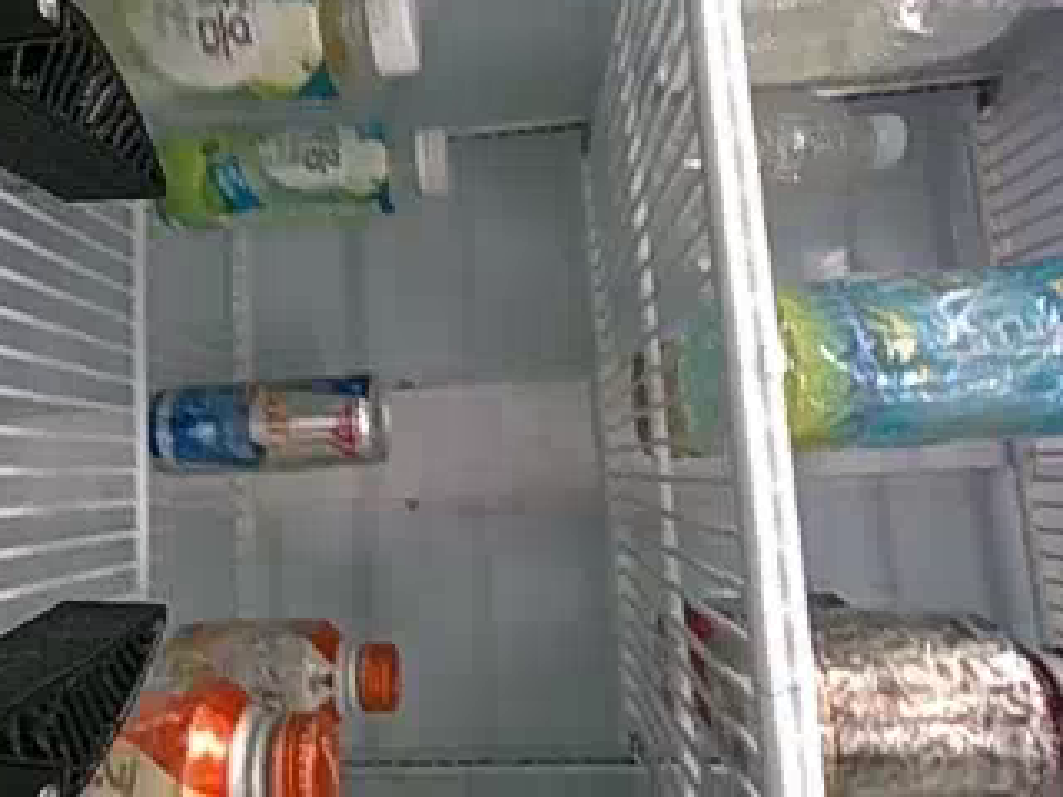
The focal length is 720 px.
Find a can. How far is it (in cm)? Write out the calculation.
Location: (297, 423)
Edge pixels: (150, 433), (385, 418)
Size in pixels = sqrt((385 - 150)**2 + (433 - 418)**2) = 235 px
True size ~ 13.5 cm
Depth = focal length * true size / size in pixels = 720 * 13.5 / 235 = 41.4 cm
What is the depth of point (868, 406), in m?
0.25
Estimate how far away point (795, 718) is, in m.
0.19
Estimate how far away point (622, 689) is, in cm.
51.0
